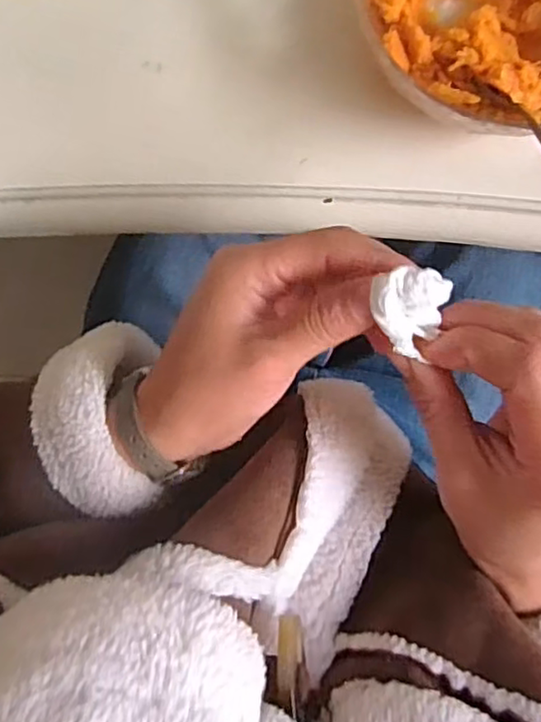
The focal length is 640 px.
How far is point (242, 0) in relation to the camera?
1.084 ft

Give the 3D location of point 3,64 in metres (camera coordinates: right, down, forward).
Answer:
(-0.150, -0.168, 0.342)

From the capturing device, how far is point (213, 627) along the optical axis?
21.6 centimetres

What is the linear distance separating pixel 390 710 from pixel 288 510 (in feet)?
0.256

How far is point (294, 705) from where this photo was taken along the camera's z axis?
0.805ft

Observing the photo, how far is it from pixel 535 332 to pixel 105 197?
9.42 inches

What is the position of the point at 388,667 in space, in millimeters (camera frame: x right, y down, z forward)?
(47, 118, 272)

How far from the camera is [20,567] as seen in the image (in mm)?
268

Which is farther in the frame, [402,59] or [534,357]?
[402,59]

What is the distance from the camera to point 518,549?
0.883 ft

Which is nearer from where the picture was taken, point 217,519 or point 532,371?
point 532,371

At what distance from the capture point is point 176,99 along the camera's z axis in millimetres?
338

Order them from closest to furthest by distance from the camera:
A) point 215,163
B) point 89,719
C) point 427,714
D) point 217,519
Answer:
1. point 89,719
2. point 427,714
3. point 217,519
4. point 215,163

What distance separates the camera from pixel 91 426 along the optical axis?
0.885 feet

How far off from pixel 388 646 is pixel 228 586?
3.02 inches

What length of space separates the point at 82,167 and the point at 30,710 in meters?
0.262

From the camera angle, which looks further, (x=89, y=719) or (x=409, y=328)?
(x=409, y=328)

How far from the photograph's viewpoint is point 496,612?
0.282 metres

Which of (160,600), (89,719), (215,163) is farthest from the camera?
(215,163)

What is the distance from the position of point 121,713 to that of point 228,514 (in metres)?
0.090

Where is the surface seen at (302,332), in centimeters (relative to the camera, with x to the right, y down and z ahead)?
(1.3, -1.3, 24.7)

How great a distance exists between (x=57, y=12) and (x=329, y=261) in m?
0.228

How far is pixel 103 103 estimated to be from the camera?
1.121 ft
